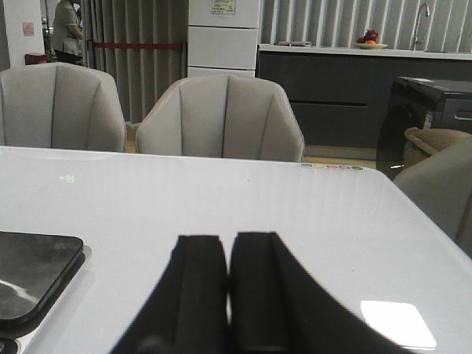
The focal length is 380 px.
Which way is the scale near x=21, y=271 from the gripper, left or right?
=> left
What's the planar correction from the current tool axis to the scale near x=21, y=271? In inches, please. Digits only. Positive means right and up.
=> [-8.0, -6.9]
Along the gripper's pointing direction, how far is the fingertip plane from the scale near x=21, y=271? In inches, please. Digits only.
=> 9.0
